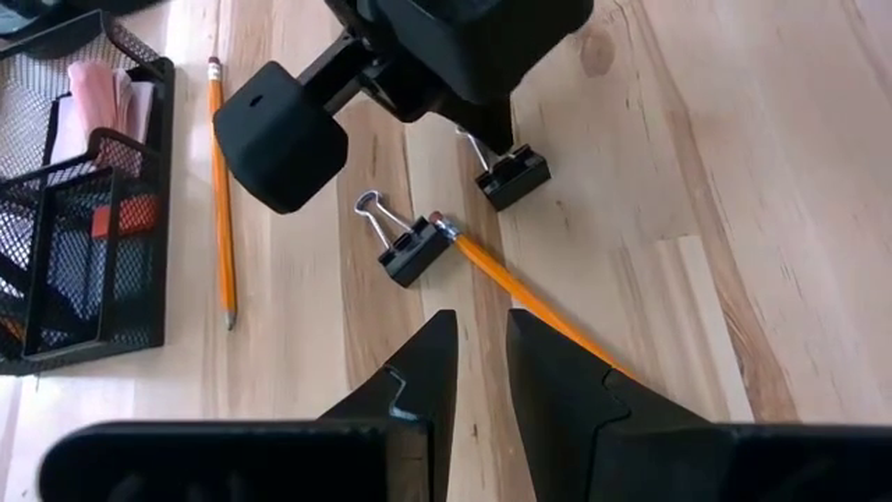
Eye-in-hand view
[request] What left-right shift would put the TCP in line with the pencil @ [215, 69]?
1) right: 0.170 metres
2) left: 0.170 metres
[reply] 2)
[request] Camera view: the metal binder clip @ [410, 253] left or right of the gripper?
1) right
2) left
[reply] 2)
[request] how much left or right till im lined up with the organizer @ [85, 204]
1) right: 0.244 metres
2) left: 0.244 metres
[reply] 2)
[request] How far should I advance the hand so its fingertips are level with the pencil @ [215, 69]?
1) 0.232 metres
2) 0.115 metres
3) 0.943 metres
4) 0.468 metres
[reply] 1)
[request] If the end effector travels 0.27 metres straight along where it's pointed, does it stop short of the metal binder clip @ [410, 253]?
1) No
2) Yes
[reply] 1)
